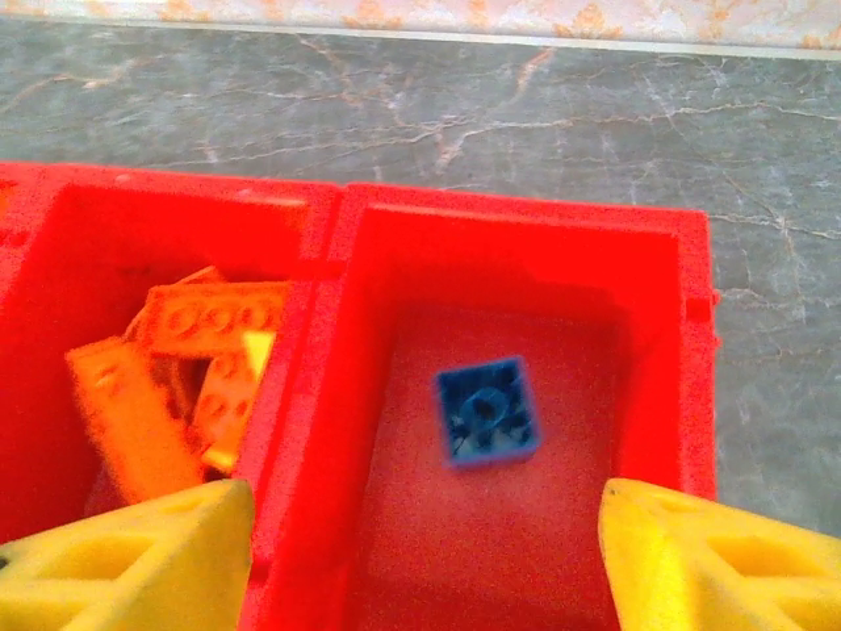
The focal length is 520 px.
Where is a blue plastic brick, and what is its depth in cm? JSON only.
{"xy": [489, 420], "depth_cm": 18.0}
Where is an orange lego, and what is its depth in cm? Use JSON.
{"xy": [193, 321], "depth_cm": 22.0}
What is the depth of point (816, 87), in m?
0.269
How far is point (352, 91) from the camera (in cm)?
30.4
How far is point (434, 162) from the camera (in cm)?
27.7
